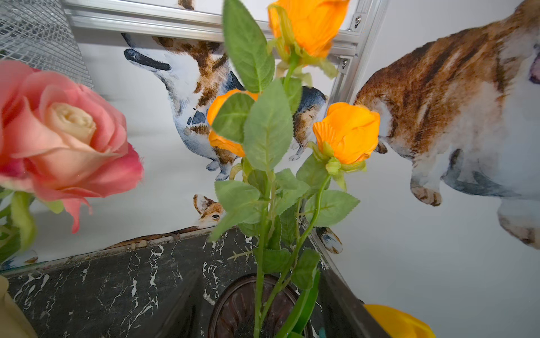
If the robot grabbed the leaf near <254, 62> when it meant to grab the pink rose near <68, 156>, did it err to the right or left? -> Right
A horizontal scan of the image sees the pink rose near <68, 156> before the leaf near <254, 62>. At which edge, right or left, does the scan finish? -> Right
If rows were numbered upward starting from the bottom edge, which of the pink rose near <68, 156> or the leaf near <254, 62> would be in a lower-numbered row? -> The pink rose
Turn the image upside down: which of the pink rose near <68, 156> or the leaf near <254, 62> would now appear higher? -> The pink rose
